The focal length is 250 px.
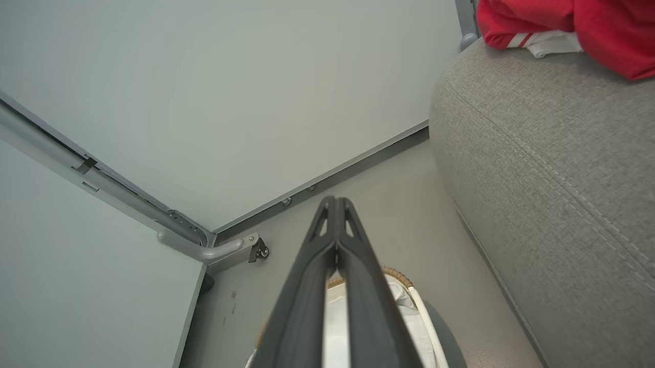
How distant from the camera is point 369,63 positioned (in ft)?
1.899

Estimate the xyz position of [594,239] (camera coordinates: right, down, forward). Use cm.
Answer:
(17.0, 3.6, 15.1)

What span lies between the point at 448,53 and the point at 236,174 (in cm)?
64.3

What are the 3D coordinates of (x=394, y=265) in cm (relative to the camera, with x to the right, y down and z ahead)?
(15.0, 18.1, 55.0)

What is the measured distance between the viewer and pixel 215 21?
497 mm

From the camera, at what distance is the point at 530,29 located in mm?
223

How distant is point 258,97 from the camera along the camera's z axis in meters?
0.607

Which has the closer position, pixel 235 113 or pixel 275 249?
pixel 235 113

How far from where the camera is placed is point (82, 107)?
574 millimetres

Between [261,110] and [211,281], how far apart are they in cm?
59.8

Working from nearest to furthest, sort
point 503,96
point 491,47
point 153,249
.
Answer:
point 503,96, point 491,47, point 153,249

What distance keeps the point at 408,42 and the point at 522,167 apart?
463 millimetres

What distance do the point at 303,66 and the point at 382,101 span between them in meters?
0.216

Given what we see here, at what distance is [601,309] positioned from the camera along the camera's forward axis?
147 mm

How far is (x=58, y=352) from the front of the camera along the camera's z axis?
16.63 inches

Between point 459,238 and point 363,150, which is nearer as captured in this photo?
point 459,238

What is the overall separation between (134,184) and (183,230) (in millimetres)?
206

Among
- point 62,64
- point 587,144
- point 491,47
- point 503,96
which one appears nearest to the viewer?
point 587,144

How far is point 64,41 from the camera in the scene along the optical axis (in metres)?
0.479

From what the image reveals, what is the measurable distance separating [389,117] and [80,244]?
0.791 m

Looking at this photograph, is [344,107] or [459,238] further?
[344,107]

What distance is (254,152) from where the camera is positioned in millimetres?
705

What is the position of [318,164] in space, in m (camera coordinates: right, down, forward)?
(-0.025, -0.056, 0.753)
